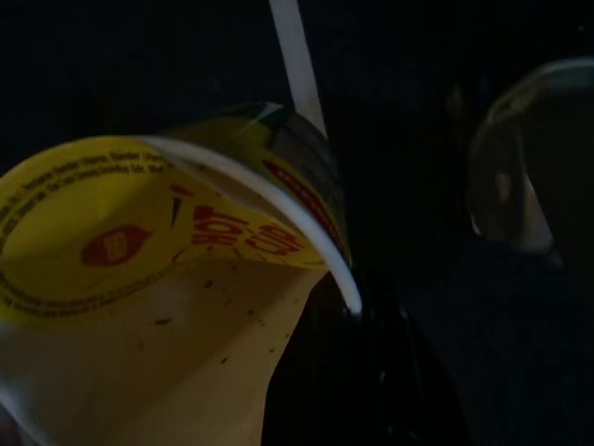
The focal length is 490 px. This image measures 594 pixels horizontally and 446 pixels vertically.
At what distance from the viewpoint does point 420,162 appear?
57.0 cm

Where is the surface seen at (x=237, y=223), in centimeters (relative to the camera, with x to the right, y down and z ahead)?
(-1.7, 0.0, 13.8)

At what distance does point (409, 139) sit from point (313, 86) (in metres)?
0.13

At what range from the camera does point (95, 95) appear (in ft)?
2.15

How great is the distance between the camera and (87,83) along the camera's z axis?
653 millimetres

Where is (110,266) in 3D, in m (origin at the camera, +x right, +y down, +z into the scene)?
(-0.046, 0.011, 0.122)

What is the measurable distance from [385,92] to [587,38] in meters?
0.22

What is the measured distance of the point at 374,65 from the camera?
0.56 meters

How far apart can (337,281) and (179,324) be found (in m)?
0.08

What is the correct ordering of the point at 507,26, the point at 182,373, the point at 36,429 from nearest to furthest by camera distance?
1. the point at 36,429
2. the point at 182,373
3. the point at 507,26

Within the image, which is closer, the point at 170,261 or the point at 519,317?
the point at 170,261

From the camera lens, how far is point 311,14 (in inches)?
22.15

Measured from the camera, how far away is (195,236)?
0.470 ft

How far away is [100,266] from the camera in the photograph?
0.12 metres

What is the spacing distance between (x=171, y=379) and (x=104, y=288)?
2.9cm

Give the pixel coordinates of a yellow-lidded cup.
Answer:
[139, 315]

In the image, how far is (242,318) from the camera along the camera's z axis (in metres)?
0.15

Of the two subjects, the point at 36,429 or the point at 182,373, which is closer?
the point at 36,429
